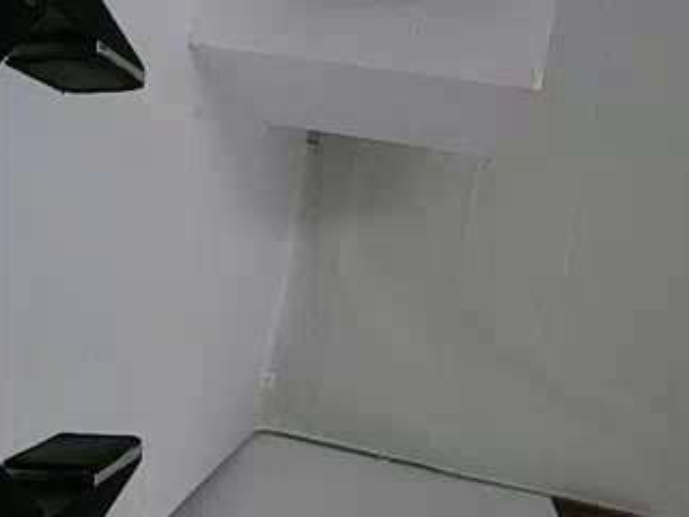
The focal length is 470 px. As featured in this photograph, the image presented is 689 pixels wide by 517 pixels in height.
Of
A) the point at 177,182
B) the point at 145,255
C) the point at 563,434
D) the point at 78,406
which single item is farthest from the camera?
the point at 563,434

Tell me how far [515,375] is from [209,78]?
32.45 inches

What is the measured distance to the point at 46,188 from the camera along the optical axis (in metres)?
0.392

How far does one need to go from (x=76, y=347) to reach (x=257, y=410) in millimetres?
648

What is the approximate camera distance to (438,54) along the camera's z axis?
0.489 meters

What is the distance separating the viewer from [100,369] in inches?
19.66

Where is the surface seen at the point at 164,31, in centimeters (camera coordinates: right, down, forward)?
(-18.9, -24.0, 49.9)

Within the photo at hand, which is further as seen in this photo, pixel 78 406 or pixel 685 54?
pixel 685 54

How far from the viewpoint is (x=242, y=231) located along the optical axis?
0.793 meters

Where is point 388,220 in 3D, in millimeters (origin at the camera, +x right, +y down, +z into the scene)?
(100, -84, 1044)

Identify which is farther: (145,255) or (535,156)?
(535,156)

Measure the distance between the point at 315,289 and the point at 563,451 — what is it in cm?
64.3

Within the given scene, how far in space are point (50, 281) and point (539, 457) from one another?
96.9cm

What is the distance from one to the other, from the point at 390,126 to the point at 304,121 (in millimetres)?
150

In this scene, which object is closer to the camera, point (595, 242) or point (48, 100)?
point (48, 100)

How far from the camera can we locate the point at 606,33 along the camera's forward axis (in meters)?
0.997

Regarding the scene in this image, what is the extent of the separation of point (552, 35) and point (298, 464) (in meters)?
1.079

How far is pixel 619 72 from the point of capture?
3.239ft

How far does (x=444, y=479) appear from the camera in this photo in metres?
0.979

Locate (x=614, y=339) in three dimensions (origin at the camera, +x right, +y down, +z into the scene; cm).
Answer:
(58.0, 17.4, 96.3)

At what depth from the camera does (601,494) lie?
0.951 meters

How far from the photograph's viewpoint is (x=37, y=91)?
368 millimetres

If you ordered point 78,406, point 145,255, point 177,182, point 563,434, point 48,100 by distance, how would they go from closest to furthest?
point 48,100, point 78,406, point 145,255, point 177,182, point 563,434
